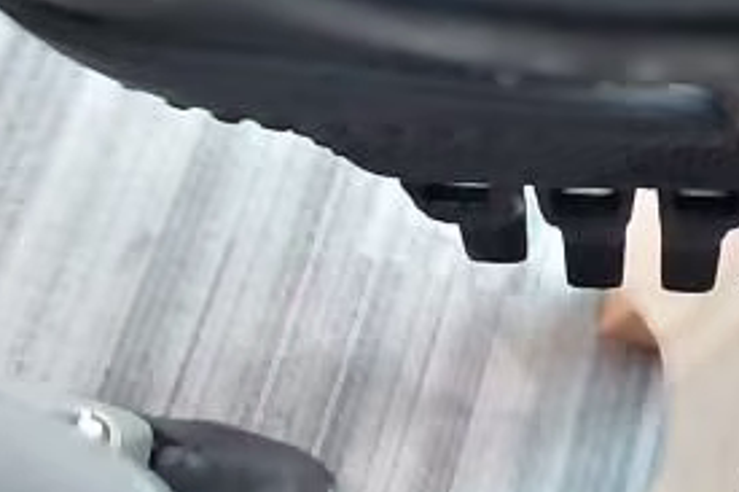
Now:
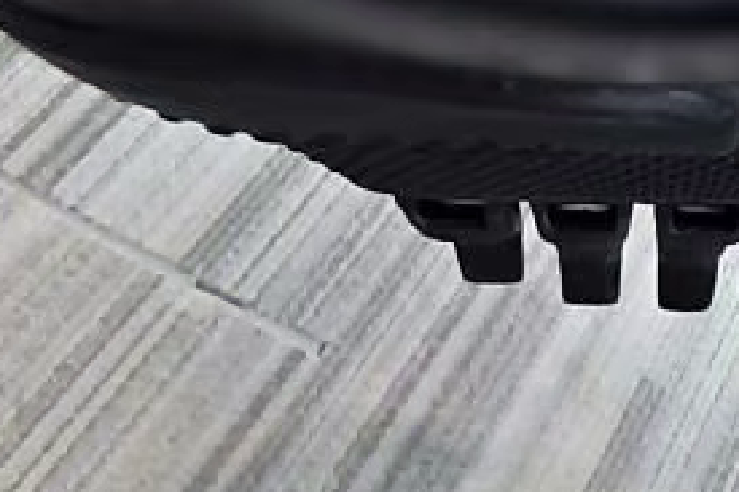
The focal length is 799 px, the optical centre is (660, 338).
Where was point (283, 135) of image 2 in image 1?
on the gripper
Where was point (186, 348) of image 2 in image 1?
out of view
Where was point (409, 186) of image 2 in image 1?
on the gripper
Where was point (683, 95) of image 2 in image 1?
on the gripper
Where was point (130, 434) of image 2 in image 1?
out of view
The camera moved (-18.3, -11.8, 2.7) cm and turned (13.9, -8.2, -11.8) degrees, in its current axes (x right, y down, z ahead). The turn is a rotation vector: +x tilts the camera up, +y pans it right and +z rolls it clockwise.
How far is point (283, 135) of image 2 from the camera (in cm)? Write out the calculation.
Same point in image 1: it moves with the camera, so can't triangulate
Estimated depth ≈ 7.0 cm
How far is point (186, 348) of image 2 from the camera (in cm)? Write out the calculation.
Same point in image 1: out of view, so can't triangulate
Estimated depth ≈ 50.2 cm
